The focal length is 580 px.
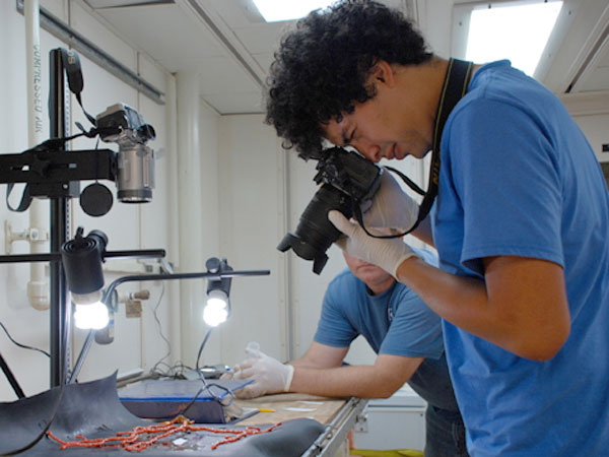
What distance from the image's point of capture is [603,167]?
153 inches

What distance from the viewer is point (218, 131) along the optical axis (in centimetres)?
402

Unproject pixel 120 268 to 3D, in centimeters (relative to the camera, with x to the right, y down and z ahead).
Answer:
(-81, 18, 257)

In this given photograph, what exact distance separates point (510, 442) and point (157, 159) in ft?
8.57

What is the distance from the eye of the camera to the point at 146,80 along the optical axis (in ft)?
9.71

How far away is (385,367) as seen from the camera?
6.06 feet

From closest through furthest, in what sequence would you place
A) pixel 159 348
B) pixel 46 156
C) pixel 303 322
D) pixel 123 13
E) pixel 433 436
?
pixel 46 156, pixel 433 436, pixel 123 13, pixel 159 348, pixel 303 322

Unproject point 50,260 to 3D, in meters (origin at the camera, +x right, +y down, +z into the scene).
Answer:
(-0.47, 0.06, 1.09)

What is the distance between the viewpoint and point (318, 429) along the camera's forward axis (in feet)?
4.32

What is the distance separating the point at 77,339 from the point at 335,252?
198cm

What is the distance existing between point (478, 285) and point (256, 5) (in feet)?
6.73

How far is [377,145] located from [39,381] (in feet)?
5.39

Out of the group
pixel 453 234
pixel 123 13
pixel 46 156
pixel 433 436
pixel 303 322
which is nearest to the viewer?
pixel 453 234

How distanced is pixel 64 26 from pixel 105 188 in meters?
1.38

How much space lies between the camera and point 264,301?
13.1ft

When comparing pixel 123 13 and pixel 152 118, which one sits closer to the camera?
pixel 123 13

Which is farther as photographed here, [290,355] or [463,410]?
[290,355]

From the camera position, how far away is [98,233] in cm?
117

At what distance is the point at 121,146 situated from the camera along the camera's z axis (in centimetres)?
116

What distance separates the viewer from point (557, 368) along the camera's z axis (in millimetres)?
764

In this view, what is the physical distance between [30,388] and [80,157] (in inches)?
47.4

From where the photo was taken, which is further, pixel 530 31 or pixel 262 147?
pixel 262 147

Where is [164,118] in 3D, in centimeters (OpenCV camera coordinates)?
(-76, -60, 317)
